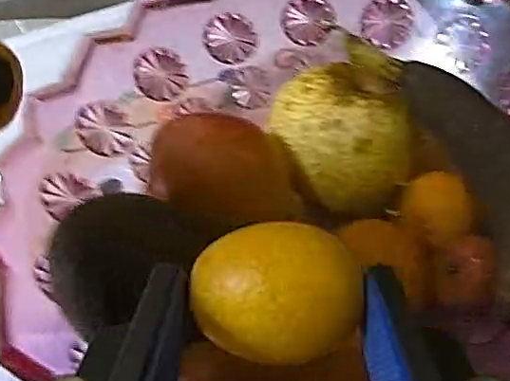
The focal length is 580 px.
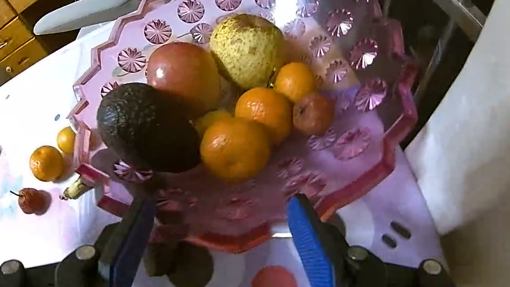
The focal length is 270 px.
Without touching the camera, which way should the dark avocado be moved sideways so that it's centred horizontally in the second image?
Right.

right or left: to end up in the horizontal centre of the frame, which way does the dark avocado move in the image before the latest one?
Right.

